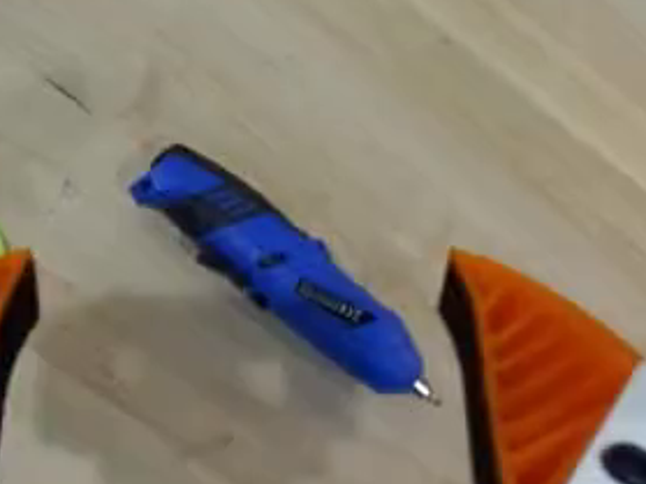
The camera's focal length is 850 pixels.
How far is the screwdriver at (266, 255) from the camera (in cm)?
49.7
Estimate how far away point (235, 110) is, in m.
0.531
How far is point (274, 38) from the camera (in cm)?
53.9
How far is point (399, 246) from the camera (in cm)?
54.8
